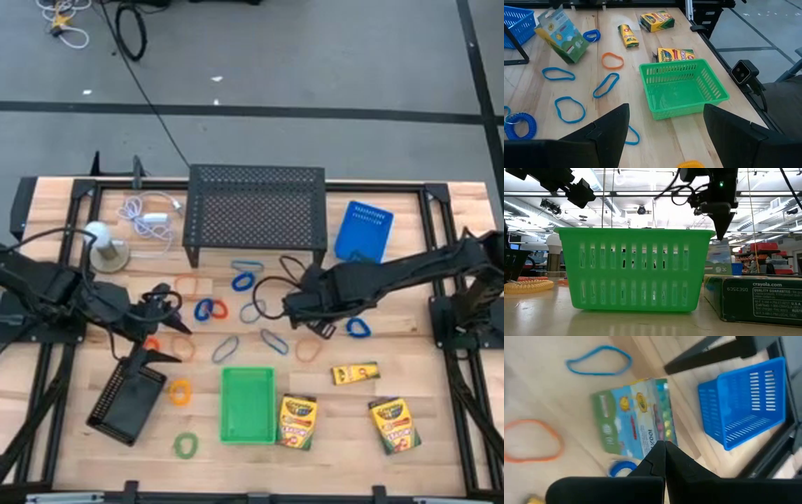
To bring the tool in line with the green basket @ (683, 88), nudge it right.
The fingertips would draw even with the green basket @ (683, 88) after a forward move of 9.1 inches.
